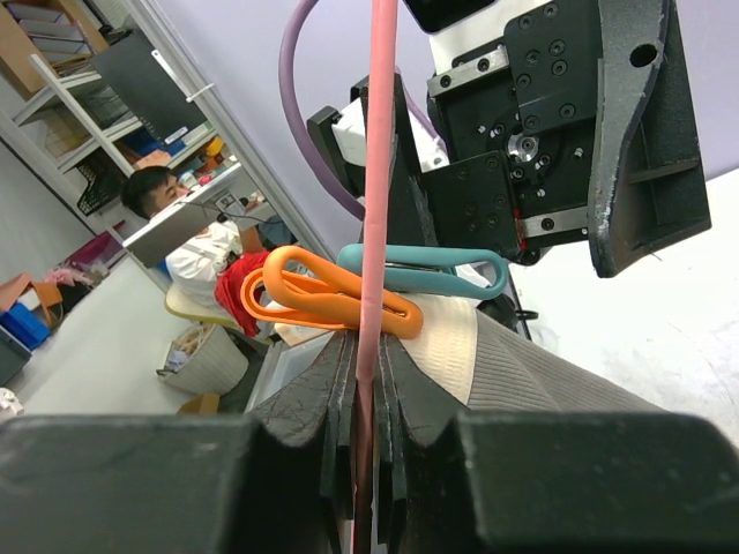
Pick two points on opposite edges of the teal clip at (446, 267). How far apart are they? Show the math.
Physical size ≈ 1.8 cm
Edges: (445, 294), (447, 248)
Size in the image = √((447 − 445)² + (294 − 248)²) = 46 px
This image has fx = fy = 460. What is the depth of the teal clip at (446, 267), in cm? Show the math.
Distance from the camera = focal length × physical size / size in the image = 460 × 1.8 / 46 = 18.0 cm
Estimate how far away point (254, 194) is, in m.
1.012
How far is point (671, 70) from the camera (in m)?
0.153
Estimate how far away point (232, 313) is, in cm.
149.1
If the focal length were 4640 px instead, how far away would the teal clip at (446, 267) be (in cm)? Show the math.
Distance from the camera = focal length × physical size / size in the image = 4640 × 1.8 / 46 = 181.6 cm
